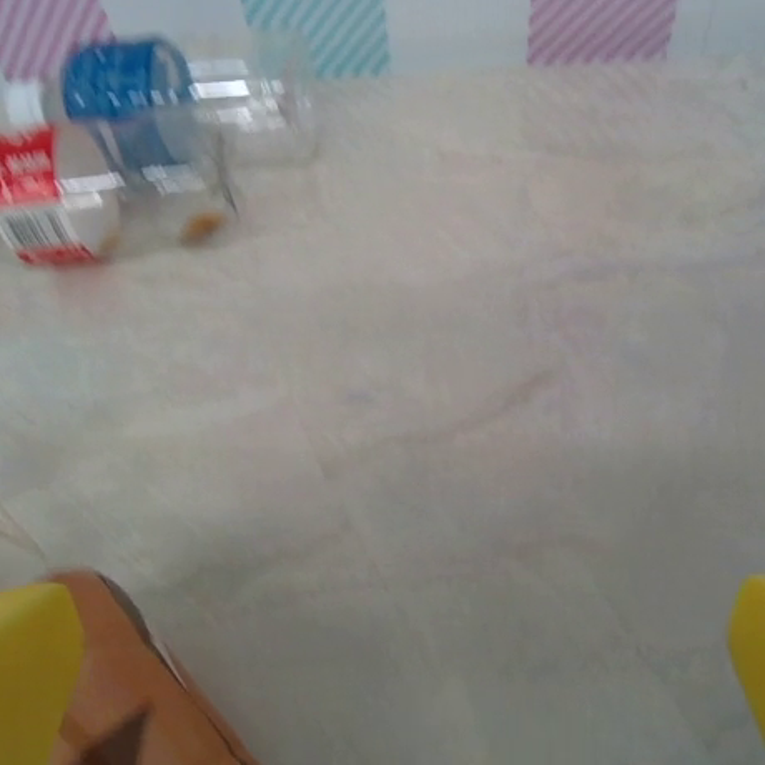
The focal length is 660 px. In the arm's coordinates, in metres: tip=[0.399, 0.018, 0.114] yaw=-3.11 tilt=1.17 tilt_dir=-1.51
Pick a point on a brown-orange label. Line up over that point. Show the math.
Brown-orange label: pixel (142, 699)
Where the gripper would land: (425, 758)
Offset right in the image ≈ -0.059 m
Offset up in the image ≈ 0.003 m
Image right, in the arm's axes = (cos(yaw), sin(yaw)) = (cos(-3.11), sin(-3.11)) = (-1.000, -0.032)
Image up, in the arm's axes = (-sin(yaw), cos(yaw)) = (0.032, -1.000)
Move = offset right × image right + offset up × image up = -0.059 × (-1.000, -0.032) + 0.003 × (0.032, -1.000) = (0.059, -0.001) m
New position = tip + move = (0.399, 0.018) + (0.059, -0.001) = (0.458, 0.017) m
Length of the move = √(0.059² + (-0.001)²) = 0.059 m
Lined up before the move (within 0.02 m)? 0.059 ≥ 0.02, so no
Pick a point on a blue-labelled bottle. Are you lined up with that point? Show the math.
Blue-labelled bottle: pixel (133, 80)
Where the gripper would land: (425, 758)
Offset right in the image ≈ -0.129 m
Offset up in the image ≈ 0.274 m
Image right, in the arm's axes = (cos(yaw), sin(yaw)) = (cos(-3.11), sin(-3.11)) = (-1.000, -0.032)
Image up, in the arm's axes = (-sin(yaw), cos(yaw)) = (0.032, -1.000)
Move = offset right × image right + offset up × image up = -0.129 × (-1.000, -0.032) + 0.274 × (0.032, -1.000) = (0.138, -0.270) m
New position = tip + move = (0.399, 0.018) + (0.138, -0.270) = (0.537, -0.252) m
Length of the move = √(0.138² + (-0.270)²) = 0.303 m
Lined up (within 0.02 m)? 0.303 ≥ 0.02, so no
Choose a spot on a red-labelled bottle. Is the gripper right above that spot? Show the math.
Red-labelled bottle: pixel (25, 192)
Where the gripper would land: (425, 758)
Offset right in the image ≈ -0.158 m
Offset up in the image ≈ 0.197 m
Image right, in the arm's axes = (cos(yaw), sin(yaw)) = (cos(-3.11), sin(-3.11)) = (-1.000, -0.032)
Image up, in the arm's axes = (-sin(yaw), cos(yaw)) = (0.032, -1.000)
Move = offset right × image right + offset up × image up = -0.158 × (-1.000, -0.032) + 0.197 × (0.032, -1.000) = (0.164, -0.192) m
New position = tip + move = (0.399, 0.018) + (0.164, -0.192) = (0.563, -0.174) m
Length of the move = √(0.164² + (-0.192)²) = 0.253 m
Lined up (within 0.02 m)? 0.253 ≥ 0.02, so no
